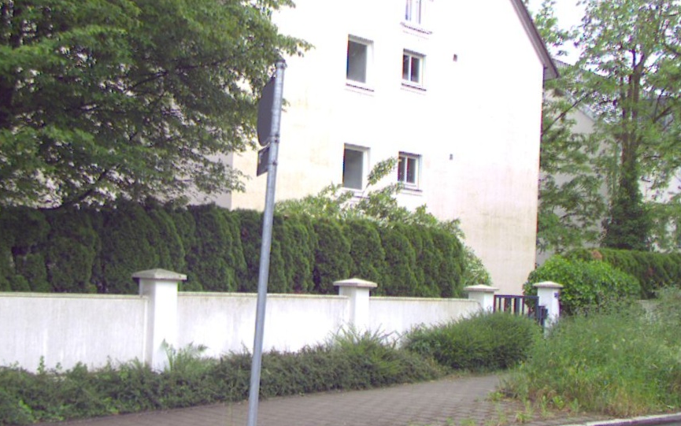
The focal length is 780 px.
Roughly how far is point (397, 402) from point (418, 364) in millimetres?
2754

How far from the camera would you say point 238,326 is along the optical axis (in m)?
10.4

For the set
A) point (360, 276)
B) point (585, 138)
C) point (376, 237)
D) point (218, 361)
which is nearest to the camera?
point (218, 361)

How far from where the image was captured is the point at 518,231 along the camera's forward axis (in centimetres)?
2465

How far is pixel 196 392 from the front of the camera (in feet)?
28.8

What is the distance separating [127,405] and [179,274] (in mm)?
1965

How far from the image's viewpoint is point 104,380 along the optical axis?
327 inches

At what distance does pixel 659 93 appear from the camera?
29.1m

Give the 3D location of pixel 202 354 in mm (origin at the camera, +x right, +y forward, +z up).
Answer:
(-1786, 9919, -1762)

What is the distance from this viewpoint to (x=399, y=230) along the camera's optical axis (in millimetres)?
13957

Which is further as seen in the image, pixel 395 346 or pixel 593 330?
pixel 395 346

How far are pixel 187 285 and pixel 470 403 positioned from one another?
3.88 m

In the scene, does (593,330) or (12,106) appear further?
(593,330)

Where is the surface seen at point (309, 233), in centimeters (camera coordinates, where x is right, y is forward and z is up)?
(-51, 1252, -31)

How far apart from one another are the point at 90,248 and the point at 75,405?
2084 mm

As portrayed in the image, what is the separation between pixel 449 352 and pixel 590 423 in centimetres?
441

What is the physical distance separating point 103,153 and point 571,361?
6.23 meters

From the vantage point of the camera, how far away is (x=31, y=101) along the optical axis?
26.2 ft

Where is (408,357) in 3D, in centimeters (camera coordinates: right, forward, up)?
(102, 1199, -211)

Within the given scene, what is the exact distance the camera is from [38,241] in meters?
8.67

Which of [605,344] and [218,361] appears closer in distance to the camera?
[218,361]

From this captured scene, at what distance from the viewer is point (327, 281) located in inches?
499

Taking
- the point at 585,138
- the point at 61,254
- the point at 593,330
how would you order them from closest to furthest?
1. the point at 61,254
2. the point at 593,330
3. the point at 585,138
